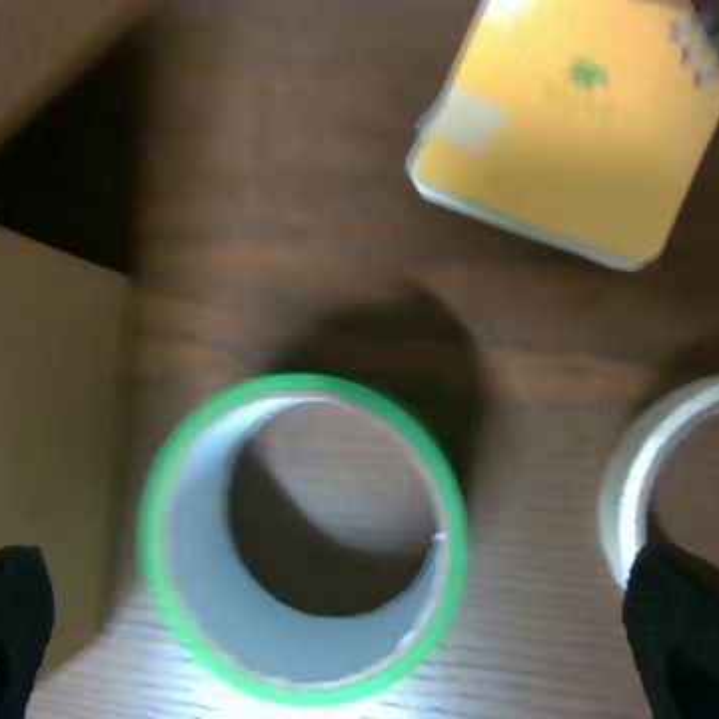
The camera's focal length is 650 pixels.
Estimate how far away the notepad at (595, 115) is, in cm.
19.4
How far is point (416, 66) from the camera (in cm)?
22.1
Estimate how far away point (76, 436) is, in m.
0.205
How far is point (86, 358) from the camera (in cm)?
21.0
